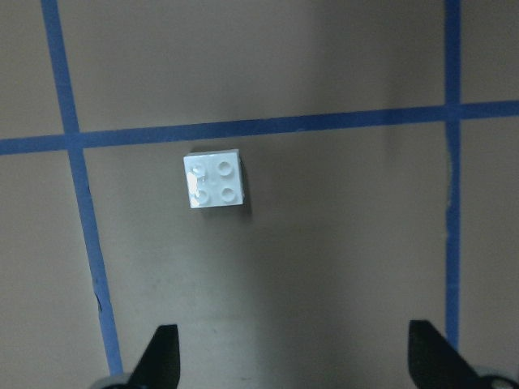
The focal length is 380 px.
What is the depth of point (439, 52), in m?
0.228
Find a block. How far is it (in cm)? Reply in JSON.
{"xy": [213, 172], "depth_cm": 23.6}
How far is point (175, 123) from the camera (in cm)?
23.5
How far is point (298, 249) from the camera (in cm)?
25.3
